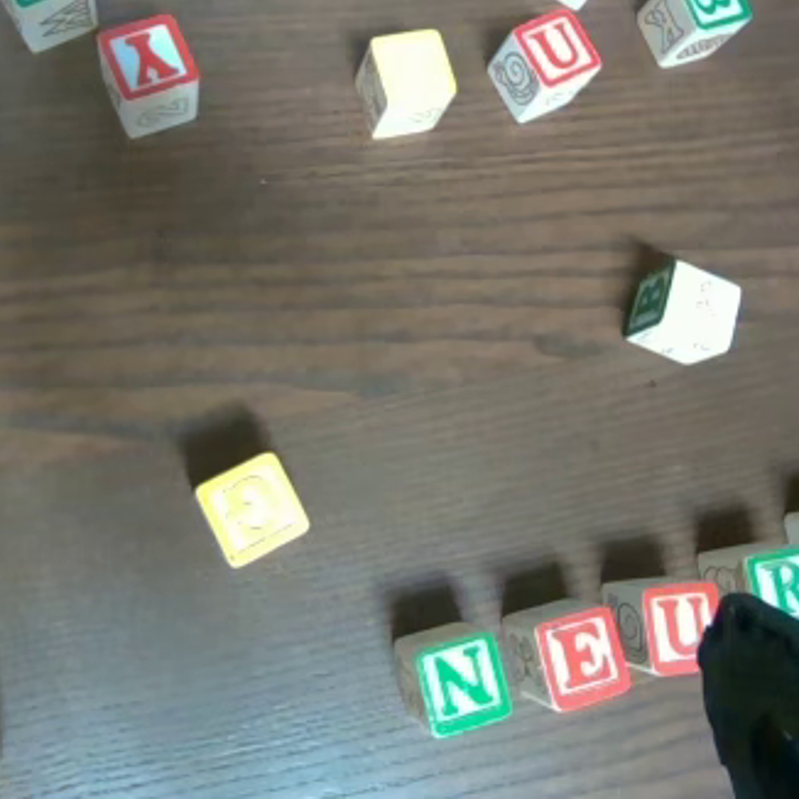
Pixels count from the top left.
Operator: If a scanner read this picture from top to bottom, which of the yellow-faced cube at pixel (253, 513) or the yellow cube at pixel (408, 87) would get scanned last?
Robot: The yellow-faced cube.
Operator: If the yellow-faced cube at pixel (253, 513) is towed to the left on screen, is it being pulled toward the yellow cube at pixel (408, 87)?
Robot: No.
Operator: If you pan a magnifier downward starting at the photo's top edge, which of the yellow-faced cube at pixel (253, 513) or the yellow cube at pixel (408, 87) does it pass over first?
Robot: The yellow cube.
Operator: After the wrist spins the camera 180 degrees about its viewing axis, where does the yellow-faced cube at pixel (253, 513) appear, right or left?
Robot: Right.
